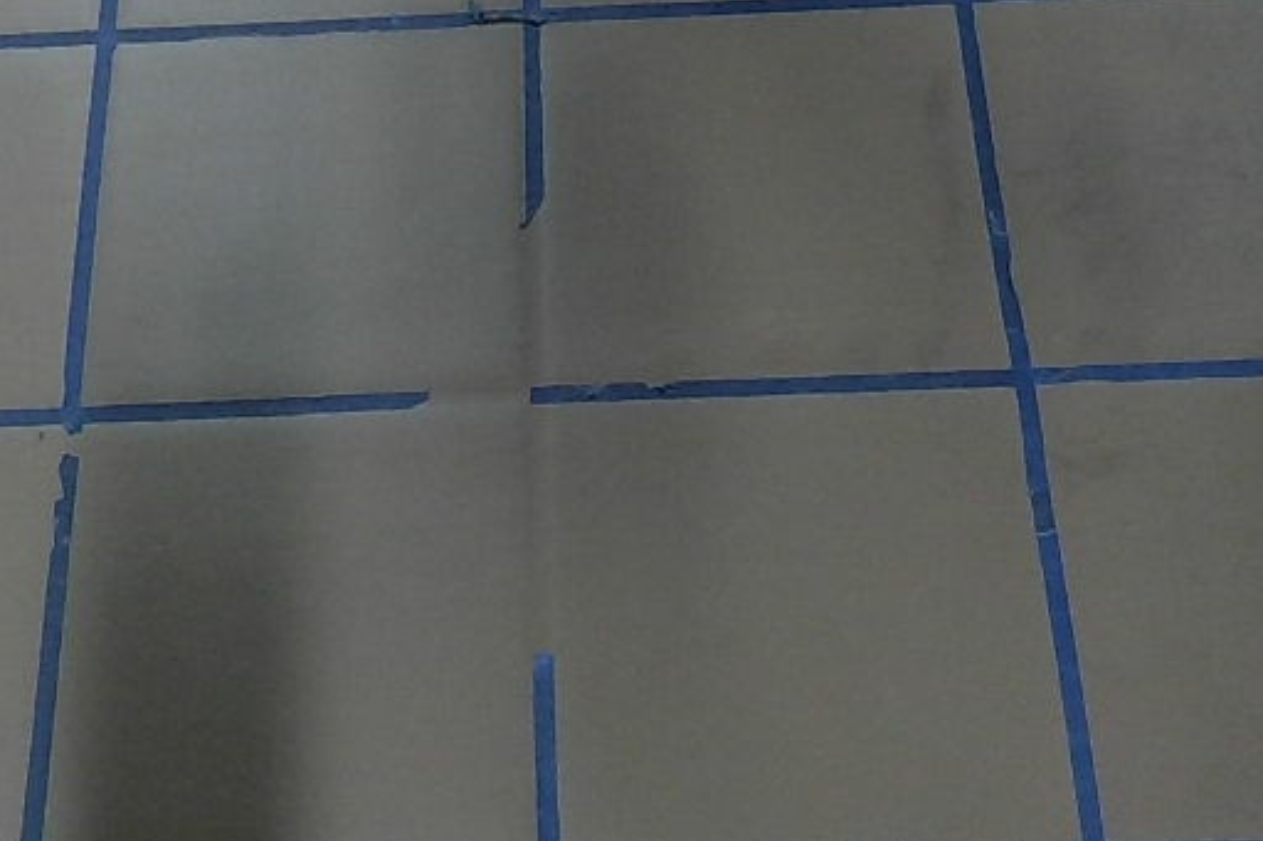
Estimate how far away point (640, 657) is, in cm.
82.7
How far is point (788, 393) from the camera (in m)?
0.873
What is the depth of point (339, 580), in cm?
85.2
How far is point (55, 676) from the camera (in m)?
0.836
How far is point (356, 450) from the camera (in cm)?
87.5
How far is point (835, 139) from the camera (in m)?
0.938
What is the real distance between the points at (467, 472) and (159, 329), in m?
0.184
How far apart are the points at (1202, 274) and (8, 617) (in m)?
0.633
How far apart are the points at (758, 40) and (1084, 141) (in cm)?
18.5
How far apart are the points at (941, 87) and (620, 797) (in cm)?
43.1
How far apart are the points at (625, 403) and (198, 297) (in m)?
0.236
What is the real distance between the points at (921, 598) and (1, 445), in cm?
47.2
